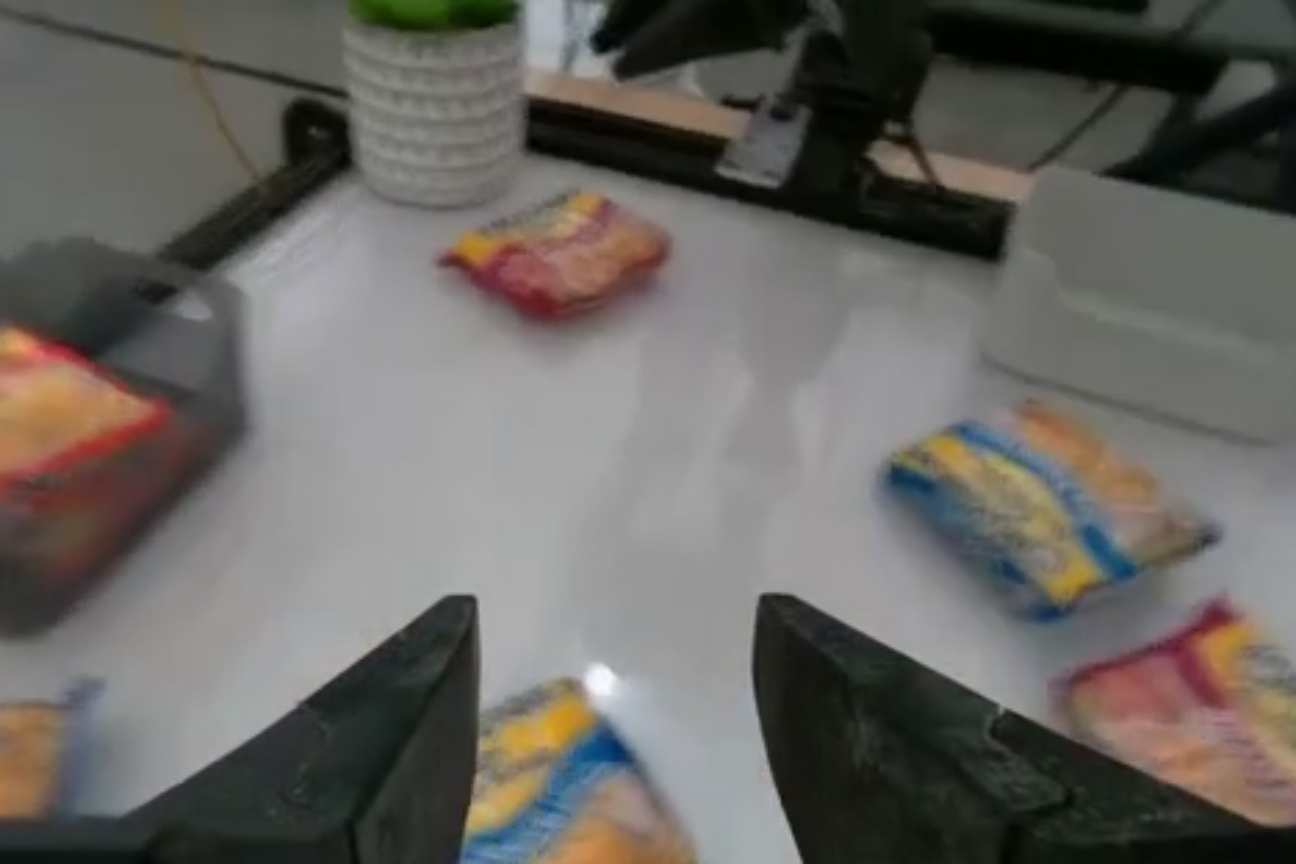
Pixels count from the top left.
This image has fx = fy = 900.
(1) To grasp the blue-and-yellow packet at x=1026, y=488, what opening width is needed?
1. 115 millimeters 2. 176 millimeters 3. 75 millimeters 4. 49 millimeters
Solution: 1
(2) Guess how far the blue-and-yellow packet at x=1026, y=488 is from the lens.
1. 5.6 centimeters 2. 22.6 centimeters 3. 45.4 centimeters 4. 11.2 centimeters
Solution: 3
